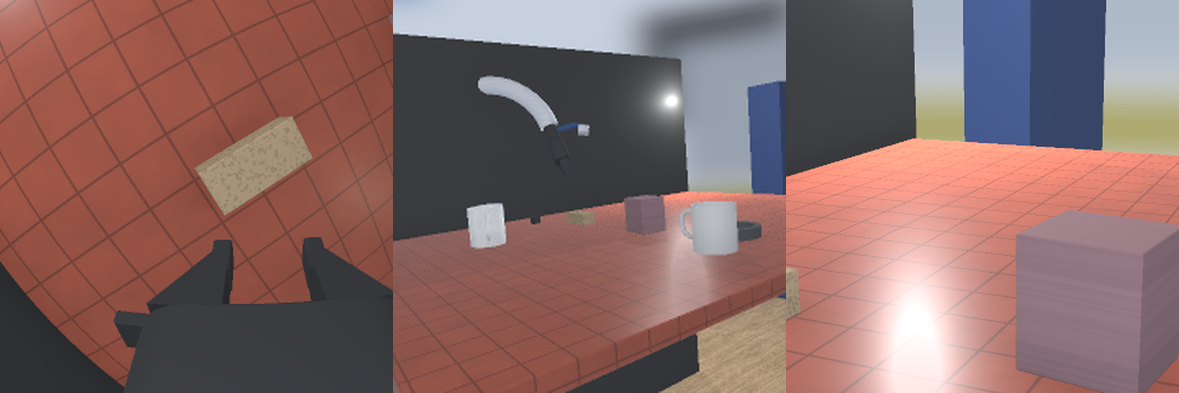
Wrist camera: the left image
- Distance from pixel (382, 43) to the box at (254, 163)? In inches, please. Format: JSON
- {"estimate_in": 8.2}
- Distance from pixel (255, 220) to pixel (358, 109)? In inches, please. Format: JSON
- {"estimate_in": 6.2}
- Distance from pixel (224, 97) to pixel (328, 4)? In inches, please. Format: JSON
- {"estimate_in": 5.9}
